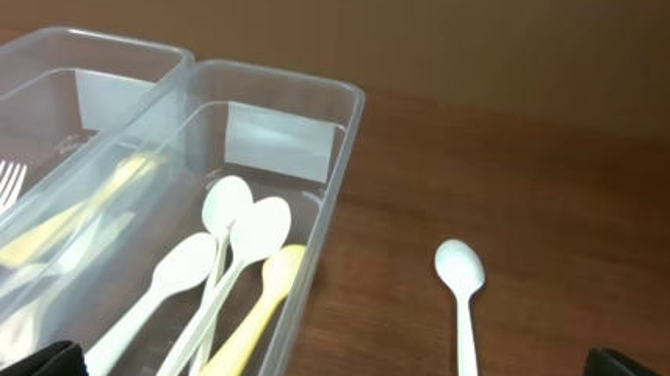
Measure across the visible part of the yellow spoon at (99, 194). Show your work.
True size: about 12.6 cm
Opposite edges: (4, 264), (155, 155)
Size in the image = sqrt((155 - 4)^2 + (264 - 155)^2) = 186 px
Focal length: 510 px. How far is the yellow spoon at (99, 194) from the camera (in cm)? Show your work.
Depth = focal length * true size / size in the image = 510 * 12.6 / 186 = 34.5 cm
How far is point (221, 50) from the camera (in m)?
0.628
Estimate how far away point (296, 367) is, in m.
0.294
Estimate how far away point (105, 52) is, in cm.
40.9
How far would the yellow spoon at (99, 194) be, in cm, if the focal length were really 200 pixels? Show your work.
Depth = focal length * true size / size in the image = 200 * 12.6 / 186 = 13.5 cm
